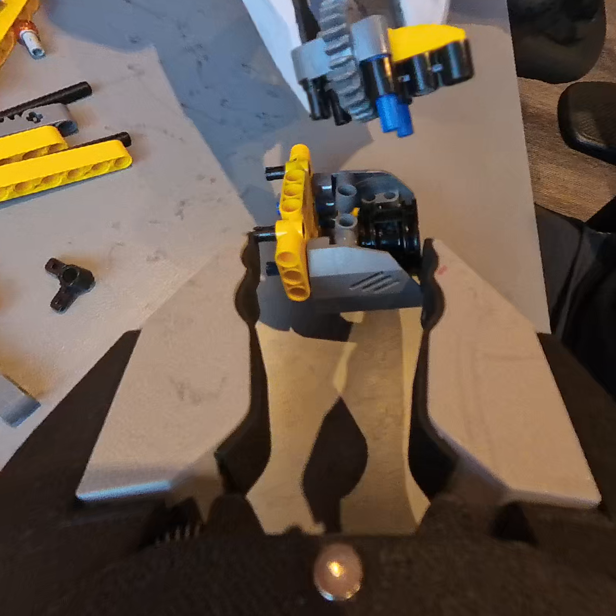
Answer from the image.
(1) Depth of point [333, 515] from the viewer? Use a full sentence.
Solution: From the look of it, point [333, 515] is 0.147 m from the camera.
(2) Give me the depth of point [13, 358]. Use a full sentence.
Solution: From where the picture was taken, point [13, 358] is about 0.138 m away.
(3) Can you measure point [333, 515] to point [428, 461]? Use a full sentence.
Solution: Point [333, 515] and point [428, 461] are 0.085 m apart.
(4) So which is further, point [428, 461] or point [586, 365]? Use a full sentence.
Solution: Depth comparison of point [428, 461] and point [586, 365]: the farther is point [586, 365].
(5) Judge whether point [128, 139] lies more than 0.07 m away from the camera.
Solution: yes
(6) I want to know how far point [381, 503] is from the camera. Use a full sentence.
Solution: Seen from the camera, point [381, 503] lies at a depth of 0.152 m.
(7) Report the depth value at point [52, 190]. Use a full sentence.
Solution: Point [52, 190] sits 0.156 m from the camera.
